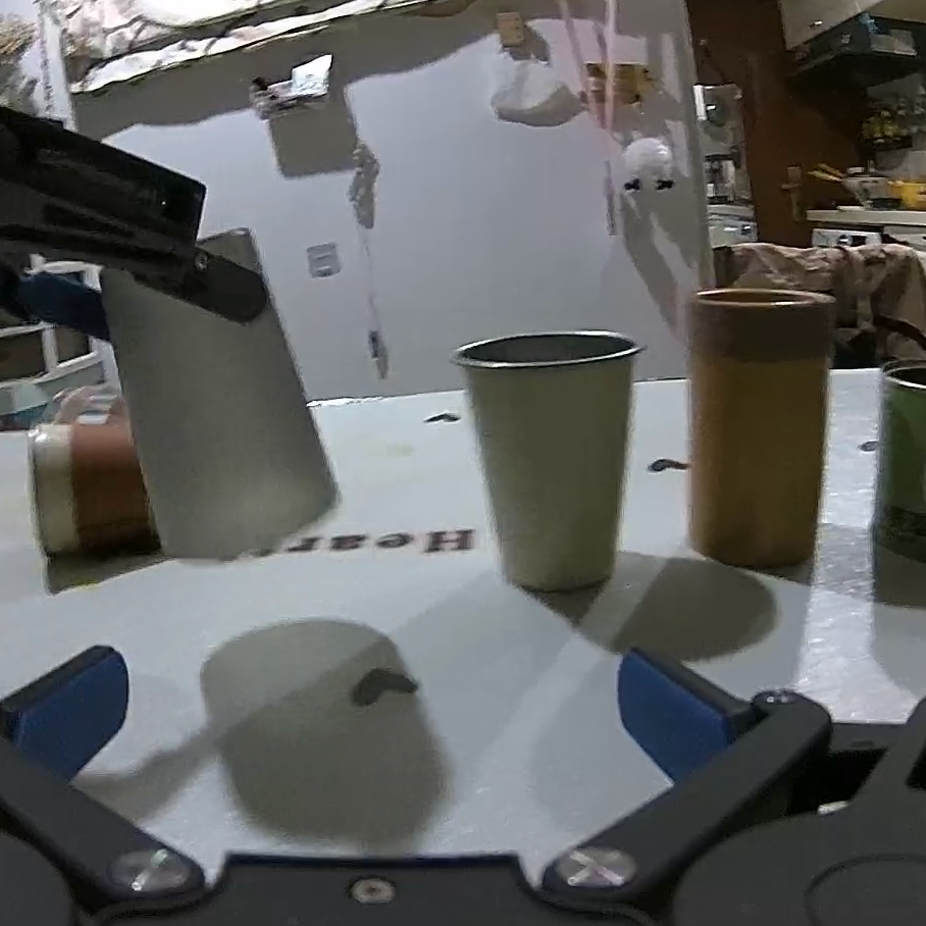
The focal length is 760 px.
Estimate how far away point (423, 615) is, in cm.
31.9
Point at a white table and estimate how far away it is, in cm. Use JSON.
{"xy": [567, 674], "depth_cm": 26.1}
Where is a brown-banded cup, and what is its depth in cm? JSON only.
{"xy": [87, 495], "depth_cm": 39.8}
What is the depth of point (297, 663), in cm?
29.2
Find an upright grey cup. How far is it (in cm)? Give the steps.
Position in the image: (553, 459)
Edge pixels: (482, 474), (629, 448)
Size in pixels = sqrt((629 - 482)^2 + (474 - 448)^2) = 149 px
Real size: about 6.3 cm
Distance from the camera = focal length * real size / size in pixels = 760 * 6.3 / 149 = 32.1 cm
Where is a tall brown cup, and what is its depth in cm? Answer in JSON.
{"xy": [760, 425], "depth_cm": 29.7}
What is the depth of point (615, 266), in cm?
120.6
